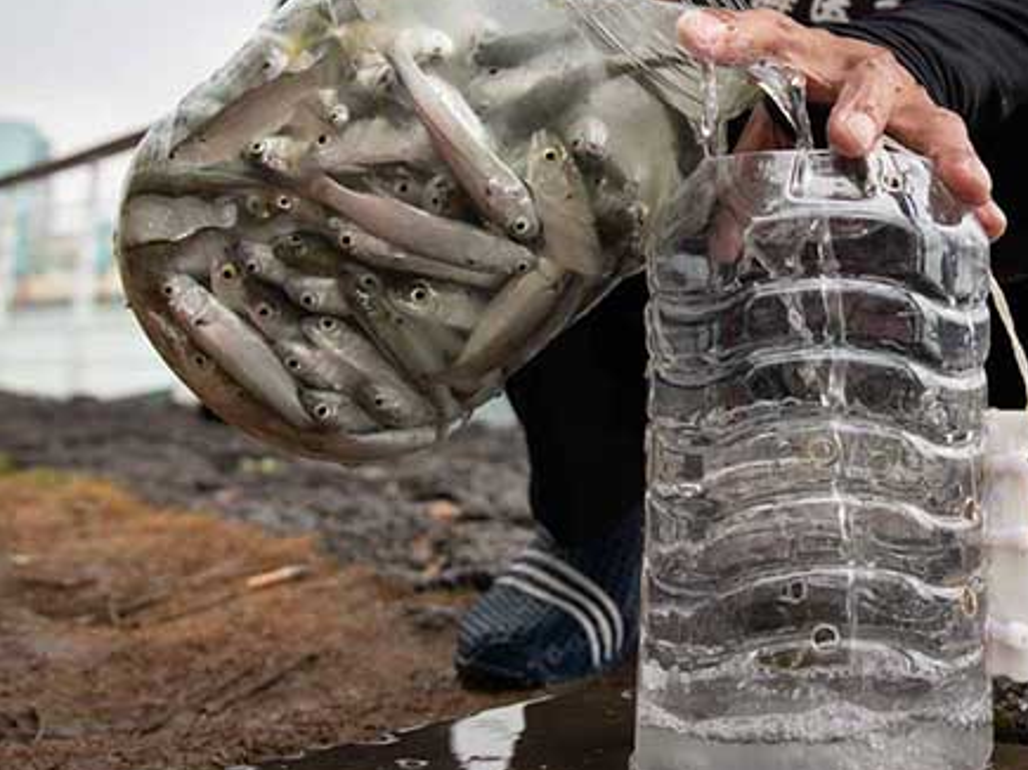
How far away does the black sleeve @ column 1012, row 17 sit from the point where this was shot?
A) 1.19 m
B) 0.80 m
C) 1.76 m
C) 1.76 m
How far is the black sleeve @ column 1012, row 17 to the blue sneaker @ column 556, row 612?
A) 0.21 m
B) 0.38 m
C) 0.70 m
D) 1.28 m
C) 0.70 m
